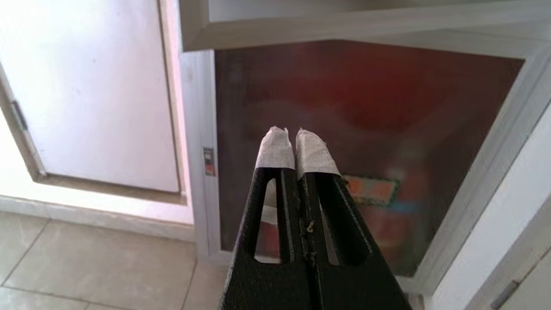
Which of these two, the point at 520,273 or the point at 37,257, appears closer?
the point at 520,273

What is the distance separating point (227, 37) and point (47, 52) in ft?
2.684

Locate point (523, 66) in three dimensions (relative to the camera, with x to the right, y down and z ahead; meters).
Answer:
(0.403, -0.144, 0.650)

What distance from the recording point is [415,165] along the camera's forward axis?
83.6 centimetres

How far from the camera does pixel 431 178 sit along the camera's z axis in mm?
847

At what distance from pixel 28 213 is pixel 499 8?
1570mm

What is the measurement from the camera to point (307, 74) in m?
0.747

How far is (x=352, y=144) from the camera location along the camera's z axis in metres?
0.832

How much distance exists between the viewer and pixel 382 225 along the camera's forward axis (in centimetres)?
96.2

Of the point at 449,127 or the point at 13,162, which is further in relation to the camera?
the point at 13,162

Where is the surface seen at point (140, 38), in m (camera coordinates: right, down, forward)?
(-0.348, -0.297, 0.986)

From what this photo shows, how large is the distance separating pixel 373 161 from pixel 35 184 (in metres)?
1.172

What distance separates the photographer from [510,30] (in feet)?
2.054

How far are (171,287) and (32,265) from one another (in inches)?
19.02

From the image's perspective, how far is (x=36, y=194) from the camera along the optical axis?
1.368 metres

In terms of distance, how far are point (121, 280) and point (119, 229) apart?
0.683 ft

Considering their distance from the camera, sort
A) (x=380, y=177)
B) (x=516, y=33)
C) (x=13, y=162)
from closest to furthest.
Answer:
(x=516, y=33) < (x=380, y=177) < (x=13, y=162)

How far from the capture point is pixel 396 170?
2.794 feet

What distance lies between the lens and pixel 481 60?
677 mm

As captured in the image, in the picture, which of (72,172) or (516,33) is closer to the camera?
(516,33)

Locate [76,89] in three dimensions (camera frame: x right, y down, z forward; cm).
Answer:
(-57.8, -19.0, 110.2)

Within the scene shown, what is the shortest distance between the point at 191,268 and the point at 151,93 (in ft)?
1.990

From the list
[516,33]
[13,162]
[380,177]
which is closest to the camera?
[516,33]
